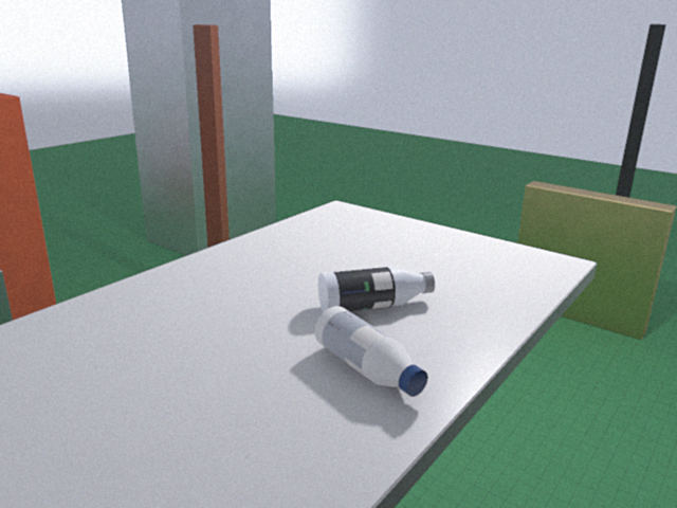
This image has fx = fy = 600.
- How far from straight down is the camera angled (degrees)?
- About 68 degrees.
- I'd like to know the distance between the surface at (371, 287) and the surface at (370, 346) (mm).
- About 157 mm.
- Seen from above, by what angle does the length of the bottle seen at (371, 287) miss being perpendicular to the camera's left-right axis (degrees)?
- About 74 degrees.
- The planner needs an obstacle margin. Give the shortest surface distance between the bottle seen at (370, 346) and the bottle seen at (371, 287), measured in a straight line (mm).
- About 48 mm.
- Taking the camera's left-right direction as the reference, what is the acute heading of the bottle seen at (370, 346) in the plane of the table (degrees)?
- About 53 degrees.
